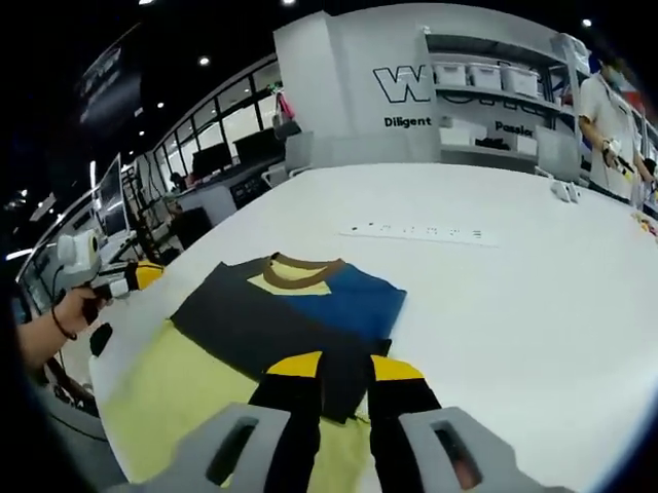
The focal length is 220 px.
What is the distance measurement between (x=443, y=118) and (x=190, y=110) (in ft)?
15.41

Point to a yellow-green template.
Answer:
[175,395]

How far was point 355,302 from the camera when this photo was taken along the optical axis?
0.814 feet

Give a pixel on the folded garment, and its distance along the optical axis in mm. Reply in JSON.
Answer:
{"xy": [277, 318], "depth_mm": 245}

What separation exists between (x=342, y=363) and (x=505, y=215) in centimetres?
43.2

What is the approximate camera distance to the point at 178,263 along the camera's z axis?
450 millimetres

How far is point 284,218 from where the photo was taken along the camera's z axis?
52.9 cm

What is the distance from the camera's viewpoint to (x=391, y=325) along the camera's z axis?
0.21m

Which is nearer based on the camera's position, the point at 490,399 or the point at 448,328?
the point at 490,399

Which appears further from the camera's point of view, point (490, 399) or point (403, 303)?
point (403, 303)

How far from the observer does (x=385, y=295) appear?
0.808 ft

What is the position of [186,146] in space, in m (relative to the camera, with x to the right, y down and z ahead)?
(-3.640, -2.598, 3.629)

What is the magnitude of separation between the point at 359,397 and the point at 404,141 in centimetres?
103.0

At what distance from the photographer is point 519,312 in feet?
0.59

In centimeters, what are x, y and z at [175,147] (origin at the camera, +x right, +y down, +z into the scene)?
(-416.1, -274.3, 370.6)

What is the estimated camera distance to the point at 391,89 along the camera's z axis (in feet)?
5.99

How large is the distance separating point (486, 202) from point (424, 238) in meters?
0.24

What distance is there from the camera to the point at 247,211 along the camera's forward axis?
65.5cm

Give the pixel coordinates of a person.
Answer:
(607, 113)

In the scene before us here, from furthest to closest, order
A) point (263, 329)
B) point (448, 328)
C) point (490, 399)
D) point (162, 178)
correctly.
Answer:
point (162, 178) → point (263, 329) → point (448, 328) → point (490, 399)
